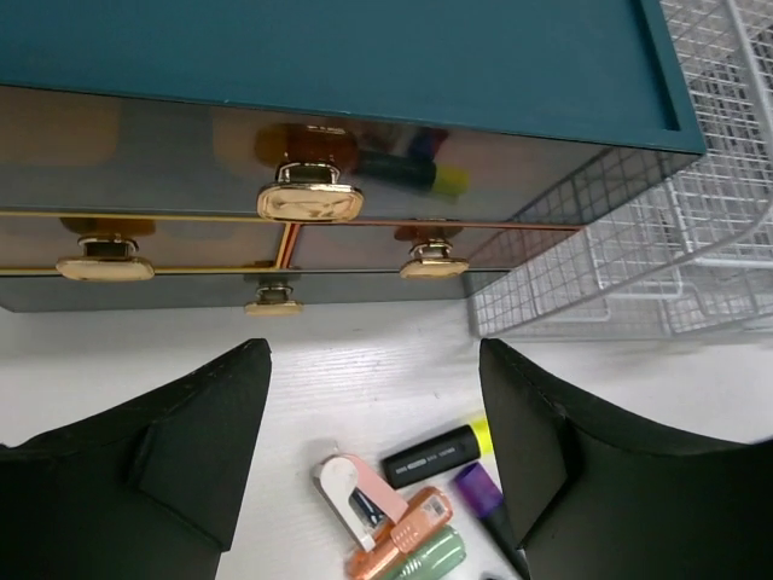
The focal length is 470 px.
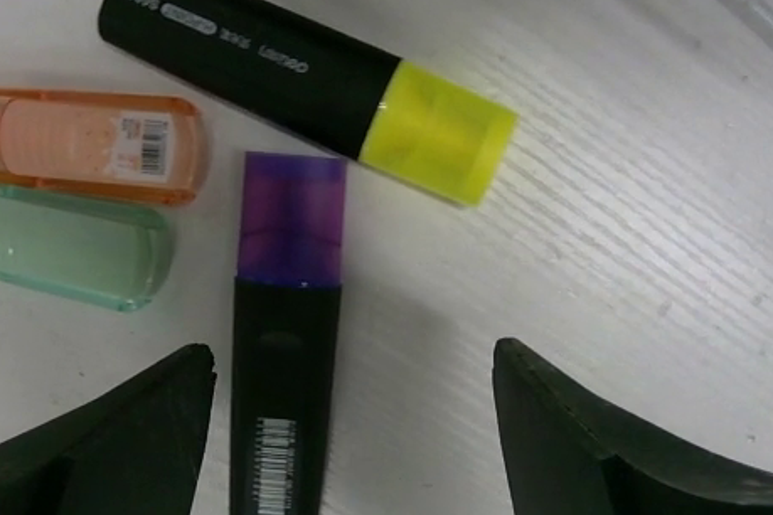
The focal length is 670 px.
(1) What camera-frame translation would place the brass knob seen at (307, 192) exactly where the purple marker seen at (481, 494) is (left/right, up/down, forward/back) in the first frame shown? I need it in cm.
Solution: right: 9.7 centimeters, down: 18.4 centimeters, forward: 18.4 centimeters
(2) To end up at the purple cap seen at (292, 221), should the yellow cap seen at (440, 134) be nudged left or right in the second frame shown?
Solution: left
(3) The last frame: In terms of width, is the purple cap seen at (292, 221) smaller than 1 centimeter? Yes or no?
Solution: no
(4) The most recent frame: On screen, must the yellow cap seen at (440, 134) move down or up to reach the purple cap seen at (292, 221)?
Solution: down
